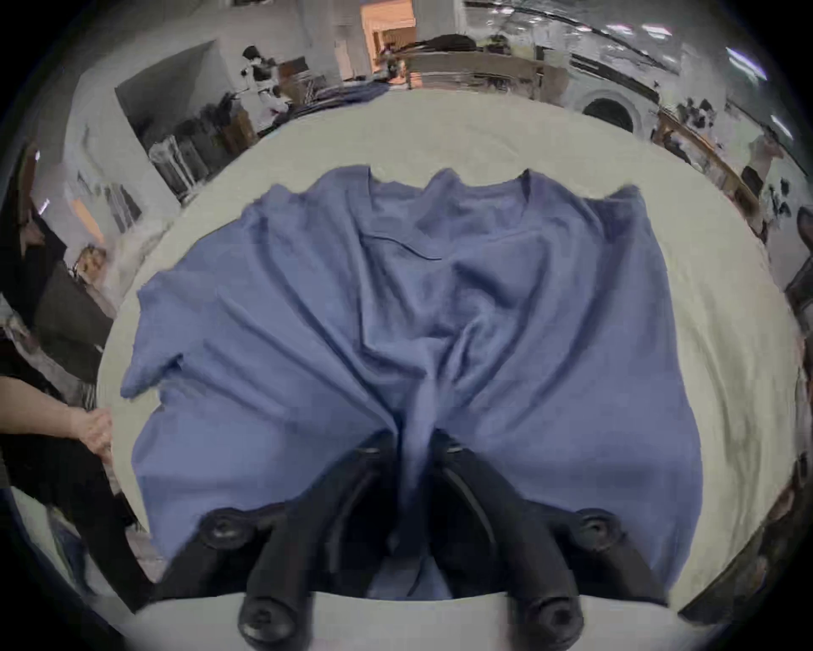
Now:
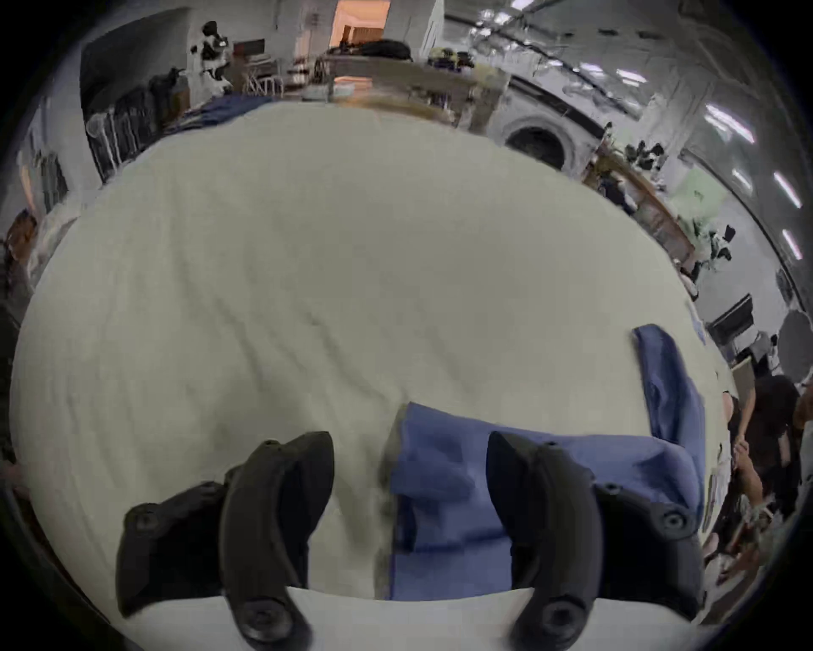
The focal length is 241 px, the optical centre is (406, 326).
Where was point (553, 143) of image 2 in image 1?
[618, 112]
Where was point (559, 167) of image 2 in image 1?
[629, 134]
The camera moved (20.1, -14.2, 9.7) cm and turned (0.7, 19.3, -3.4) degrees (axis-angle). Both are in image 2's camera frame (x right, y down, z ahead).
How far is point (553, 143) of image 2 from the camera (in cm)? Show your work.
In image 1: (618, 112)
Lens distortion: too large to triangulate
Depth by eye ≈ 84.2 cm
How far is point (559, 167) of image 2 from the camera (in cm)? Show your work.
In image 1: (629, 134)
Lens distortion: too large to triangulate
Depth by eye ≈ 94.7 cm
